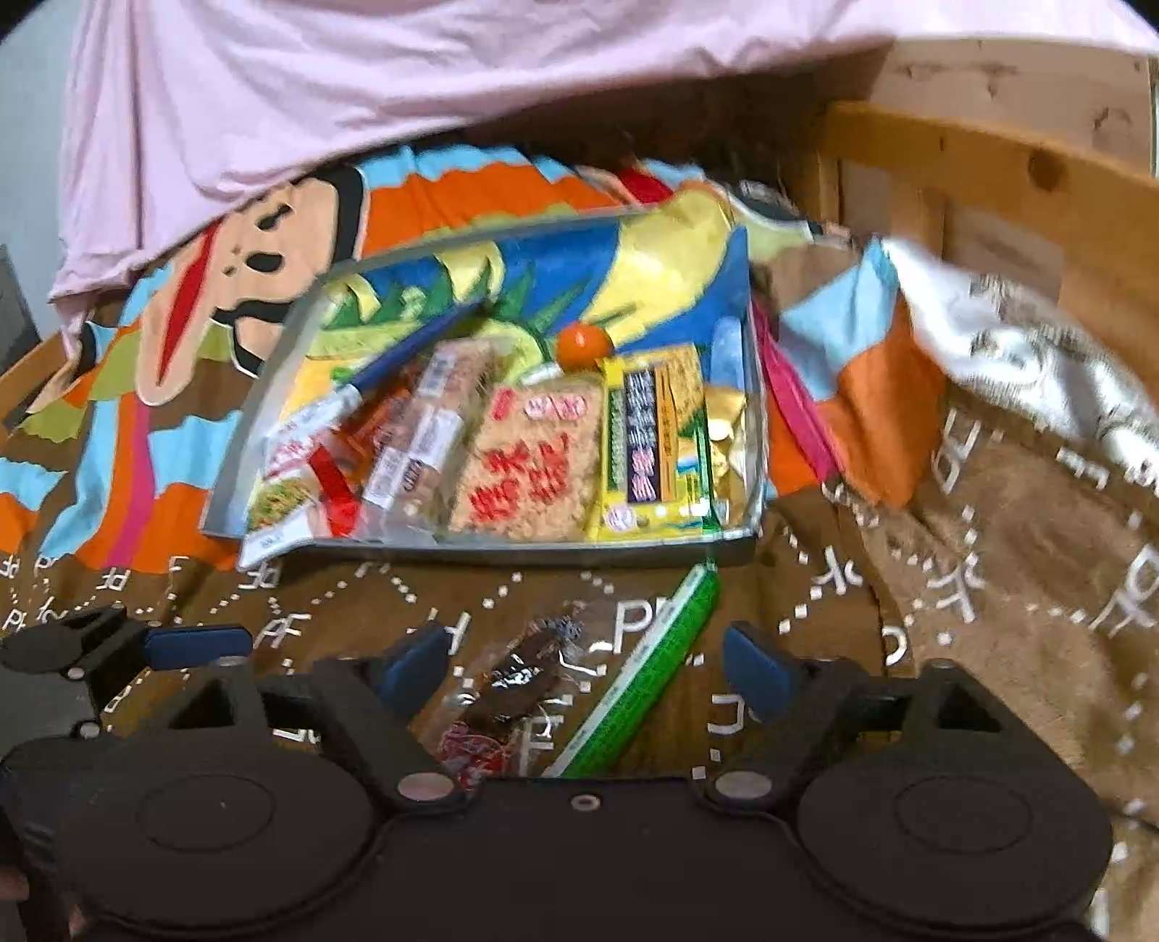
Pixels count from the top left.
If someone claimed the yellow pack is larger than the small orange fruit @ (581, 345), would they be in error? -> no
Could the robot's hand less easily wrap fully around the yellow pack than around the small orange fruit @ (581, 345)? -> yes
